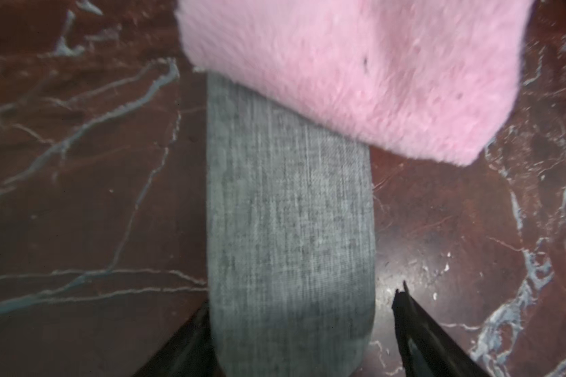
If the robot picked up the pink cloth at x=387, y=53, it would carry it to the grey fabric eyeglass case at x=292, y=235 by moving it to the left in the frame.
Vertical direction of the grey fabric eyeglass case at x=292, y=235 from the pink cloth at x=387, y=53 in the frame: down
